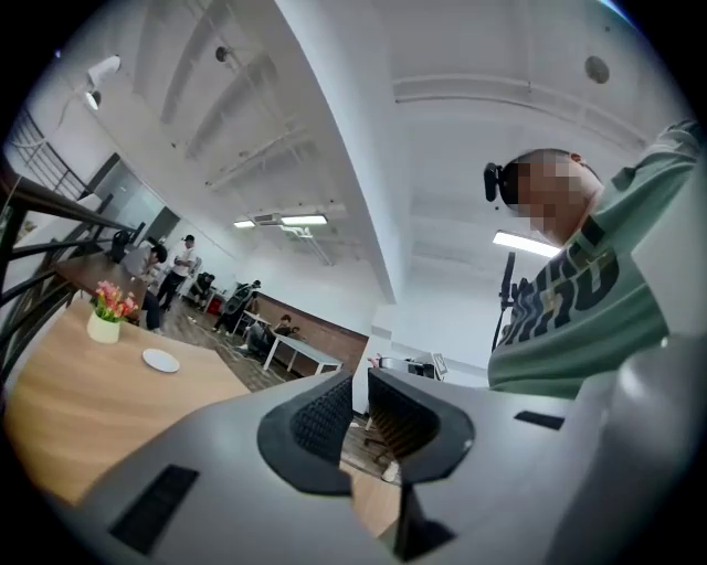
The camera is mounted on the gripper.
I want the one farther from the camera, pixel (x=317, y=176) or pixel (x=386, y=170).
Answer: Pixel (x=317, y=176).
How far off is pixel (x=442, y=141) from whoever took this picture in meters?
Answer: About 1.51 m.
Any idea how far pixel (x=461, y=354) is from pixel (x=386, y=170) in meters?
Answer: About 2.98 m.
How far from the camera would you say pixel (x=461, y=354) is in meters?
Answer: About 2.48 m.
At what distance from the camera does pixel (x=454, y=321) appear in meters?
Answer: About 2.75 m.
